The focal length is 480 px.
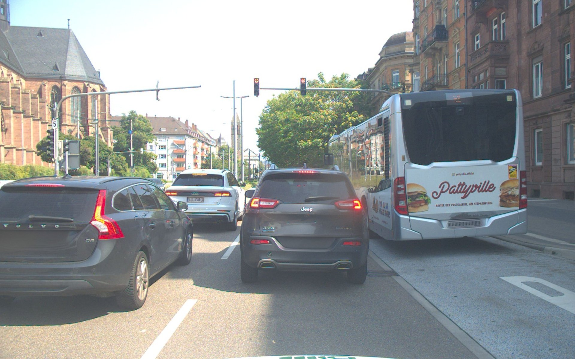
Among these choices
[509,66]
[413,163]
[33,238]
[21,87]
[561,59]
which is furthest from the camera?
[21,87]

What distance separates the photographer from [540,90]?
25.9 metres

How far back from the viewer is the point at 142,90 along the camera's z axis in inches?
917

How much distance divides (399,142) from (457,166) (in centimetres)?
114

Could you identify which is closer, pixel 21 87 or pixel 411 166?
pixel 411 166

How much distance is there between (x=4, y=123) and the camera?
72.5 metres

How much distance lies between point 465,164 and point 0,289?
289 inches

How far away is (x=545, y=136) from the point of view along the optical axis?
986 inches

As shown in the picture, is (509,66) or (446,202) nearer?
(446,202)

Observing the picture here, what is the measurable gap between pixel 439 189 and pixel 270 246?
3937 mm

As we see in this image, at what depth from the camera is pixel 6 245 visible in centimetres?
490

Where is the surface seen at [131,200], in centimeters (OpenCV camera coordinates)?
(-189, 27, 565)

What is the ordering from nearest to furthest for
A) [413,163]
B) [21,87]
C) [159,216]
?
[159,216]
[413,163]
[21,87]

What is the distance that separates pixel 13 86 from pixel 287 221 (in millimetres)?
85694

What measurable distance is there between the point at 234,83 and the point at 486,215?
38.4 meters

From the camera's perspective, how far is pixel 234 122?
4499 centimetres

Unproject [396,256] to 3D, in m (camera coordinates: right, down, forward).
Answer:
(2.02, 1.47, 9.36)

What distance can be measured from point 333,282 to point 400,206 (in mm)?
2677

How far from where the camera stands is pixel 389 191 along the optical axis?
940 cm

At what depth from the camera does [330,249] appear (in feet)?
20.7

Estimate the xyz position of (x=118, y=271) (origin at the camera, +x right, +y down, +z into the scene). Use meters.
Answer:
(-1.77, 0.92, 4.92)

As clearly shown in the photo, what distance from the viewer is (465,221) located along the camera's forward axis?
350 inches

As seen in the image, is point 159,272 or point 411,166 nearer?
point 159,272
